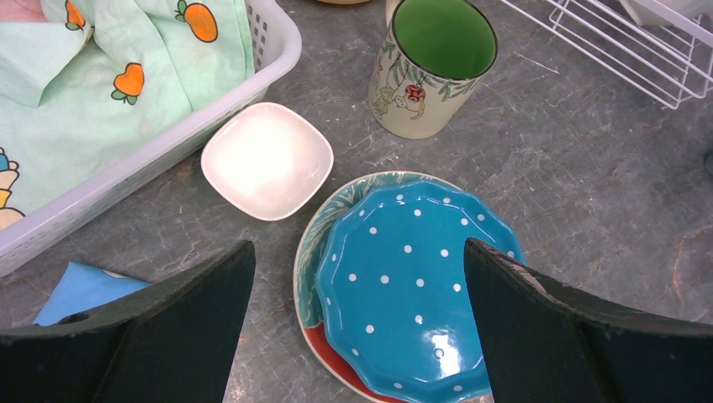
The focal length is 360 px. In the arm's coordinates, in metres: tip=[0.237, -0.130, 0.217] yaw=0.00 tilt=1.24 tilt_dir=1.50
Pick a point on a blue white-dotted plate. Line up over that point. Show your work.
Blue white-dotted plate: pixel (399, 323)
Spot straight below the gripper: (323, 293)
Gap right in the picture: about 0.068 m
Gap up in the picture: about -0.025 m
Picture right, in the arm's axes = (cos(yaw), sin(yaw)) = (cos(0.00), sin(0.00)) = (1.000, 0.000)
Picture up, in the arm's axes = (-sin(yaw), cos(yaw)) = (0.000, 1.000)
Move = gap right * picture right + gap up * picture up = 0.068 * (1.000, 0.000) + (-0.025) * (0.000, 1.000) = (0.068, -0.025) m
New position = tip + move = (0.237, -0.130) + (0.068, -0.025) = (0.305, -0.155) m
Distance to move = sqrt(0.068^2 + (-0.025)^2) = 0.072 m
Lined up before the move (within 0.02 m)? 0.072 >= 0.02, so no
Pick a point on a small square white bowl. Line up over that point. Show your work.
Small square white bowl: pixel (268, 155)
Spot straight below the gripper: (323, 293)
Gap right in the picture: about -0.055 m
Gap up in the picture: about 0.131 m
Picture right, in the arm's axes = (cos(yaw), sin(yaw)) = (cos(0.00), sin(0.00)) = (1.000, 0.000)
Picture up, in the arm's axes = (-sin(yaw), cos(yaw)) = (0.000, 1.000)
Move = gap right * picture right + gap up * picture up = -0.055 * (1.000, 0.000) + 0.131 * (0.000, 1.000) = (-0.055, 0.131) m
New position = tip + move = (0.237, -0.130) + (-0.055, 0.131) = (0.182, 0.001) m
Distance to move = sqrt((-0.055)^2 + 0.131^2) = 0.142 m
Lined up before the move (within 0.02 m)? 0.142 >= 0.02, so no
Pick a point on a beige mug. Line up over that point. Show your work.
Beige mug: pixel (439, 48)
Spot straight below the gripper: (323, 293)
Gap right in the picture: about 0.114 m
Gap up in the picture: about 0.251 m
Picture right, in the arm's axes = (cos(yaw), sin(yaw)) = (cos(0.00), sin(0.00)) = (1.000, 0.000)
Picture up, in the arm's axes = (-sin(yaw), cos(yaw)) = (0.000, 1.000)
Move = gap right * picture right + gap up * picture up = 0.114 * (1.000, 0.000) + 0.251 * (0.000, 1.000) = (0.114, 0.251) m
New position = tip + move = (0.237, -0.130) + (0.114, 0.251) = (0.351, 0.121) m
Distance to move = sqrt(0.114^2 + 0.251^2) = 0.276 m
Lined up before the move (within 0.02 m)? 0.276 >= 0.02, so no
